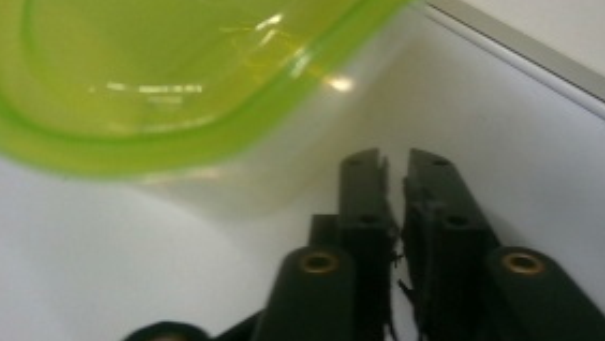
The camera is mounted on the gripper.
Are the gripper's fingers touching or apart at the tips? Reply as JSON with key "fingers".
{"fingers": "apart"}
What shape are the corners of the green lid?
The visible corner of the green lid is rounded.
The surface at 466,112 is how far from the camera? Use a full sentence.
The distance from the camera to the surface at 466,112 comes out to 5.6 inches.
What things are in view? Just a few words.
Clear container with green lid, black gripper, white surface
